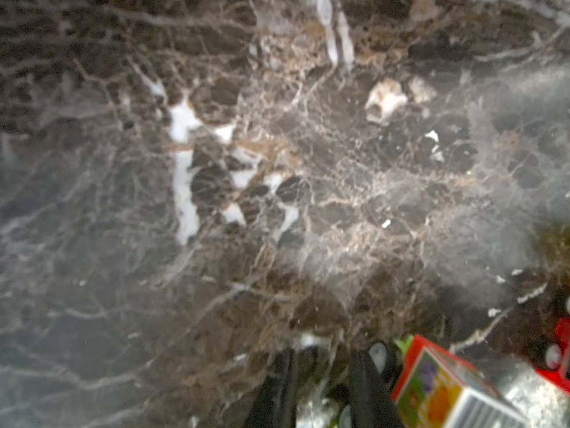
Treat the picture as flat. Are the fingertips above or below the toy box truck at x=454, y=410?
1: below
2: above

2

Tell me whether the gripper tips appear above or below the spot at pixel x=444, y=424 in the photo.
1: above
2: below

1

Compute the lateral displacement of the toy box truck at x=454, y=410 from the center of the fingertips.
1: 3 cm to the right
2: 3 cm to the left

1

